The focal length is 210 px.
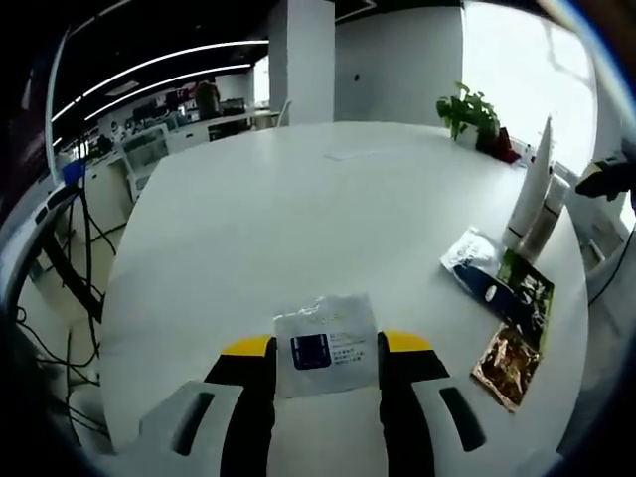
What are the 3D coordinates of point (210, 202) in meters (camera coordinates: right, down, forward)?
(-0.177, -0.058, 0.295)

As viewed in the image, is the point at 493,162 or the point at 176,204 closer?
the point at 176,204

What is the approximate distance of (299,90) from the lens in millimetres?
2207

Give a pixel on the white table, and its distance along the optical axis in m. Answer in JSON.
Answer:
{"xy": [298, 220], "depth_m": 0.251}

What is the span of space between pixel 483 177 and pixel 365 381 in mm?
596

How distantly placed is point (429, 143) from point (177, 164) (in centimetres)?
91.6

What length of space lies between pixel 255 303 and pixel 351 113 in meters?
3.566

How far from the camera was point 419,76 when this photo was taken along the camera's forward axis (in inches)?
73.06

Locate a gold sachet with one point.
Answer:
(510, 363)

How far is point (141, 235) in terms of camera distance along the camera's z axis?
229 millimetres

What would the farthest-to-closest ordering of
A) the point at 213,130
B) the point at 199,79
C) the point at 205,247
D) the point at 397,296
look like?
1. the point at 199,79
2. the point at 213,130
3. the point at 205,247
4. the point at 397,296

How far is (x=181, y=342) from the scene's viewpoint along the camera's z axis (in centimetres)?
12.1

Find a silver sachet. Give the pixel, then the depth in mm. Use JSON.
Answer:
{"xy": [470, 251], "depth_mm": 198}

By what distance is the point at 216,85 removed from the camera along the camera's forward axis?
2778 mm

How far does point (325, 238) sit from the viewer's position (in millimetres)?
224

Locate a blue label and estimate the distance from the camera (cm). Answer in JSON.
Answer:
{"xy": [311, 352], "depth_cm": 11.2}

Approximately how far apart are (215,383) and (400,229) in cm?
23.2

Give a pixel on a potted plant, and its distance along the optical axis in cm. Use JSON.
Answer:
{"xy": [470, 111], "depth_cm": 68.1}

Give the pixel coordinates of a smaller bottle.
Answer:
(547, 223)

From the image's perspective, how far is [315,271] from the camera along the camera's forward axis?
0.608 ft

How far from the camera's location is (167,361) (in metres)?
0.105

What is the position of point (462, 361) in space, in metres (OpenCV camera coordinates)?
(0.103, 0.090, 0.109)

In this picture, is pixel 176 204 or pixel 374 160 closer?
pixel 176 204
